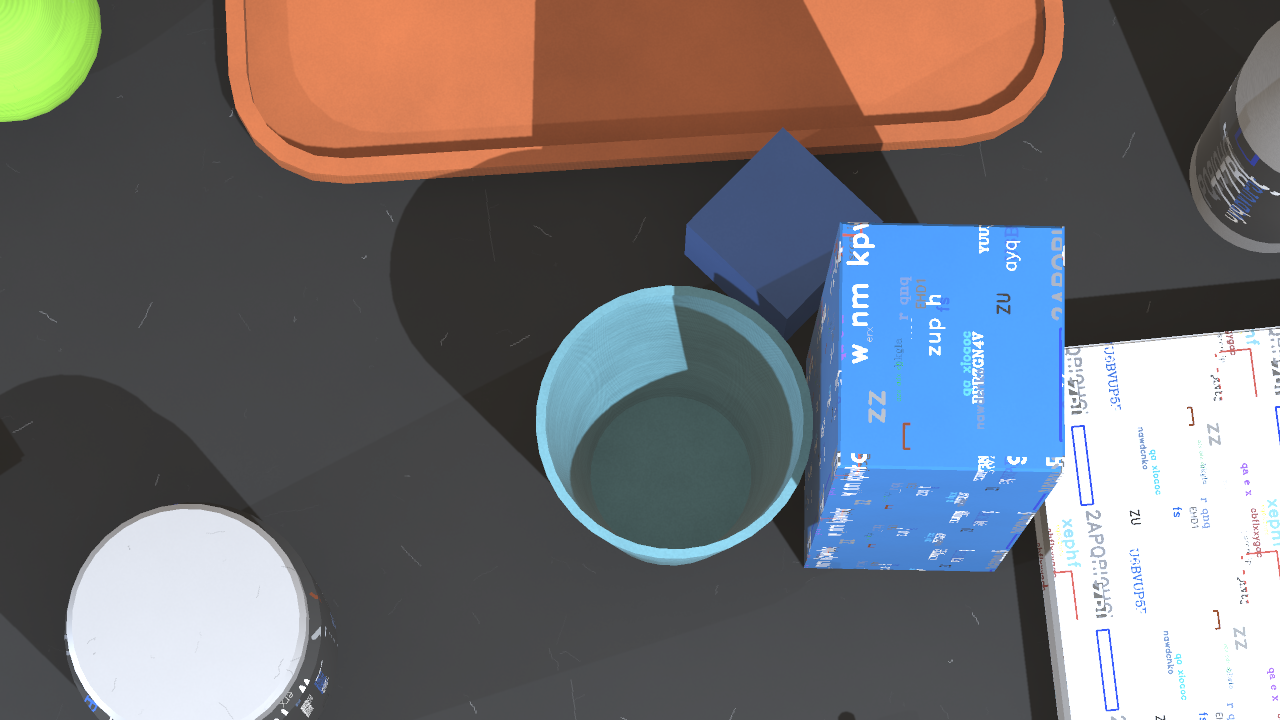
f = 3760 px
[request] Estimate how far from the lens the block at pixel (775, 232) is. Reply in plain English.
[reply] I'd estimate 1.25 m.
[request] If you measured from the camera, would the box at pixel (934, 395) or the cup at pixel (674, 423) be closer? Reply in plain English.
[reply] the box
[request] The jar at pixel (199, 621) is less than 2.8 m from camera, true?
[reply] yep
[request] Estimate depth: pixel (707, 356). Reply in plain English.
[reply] Roughly 1.23 m.
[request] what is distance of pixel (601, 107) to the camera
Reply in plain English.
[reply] Somewhere near 1.30 m.
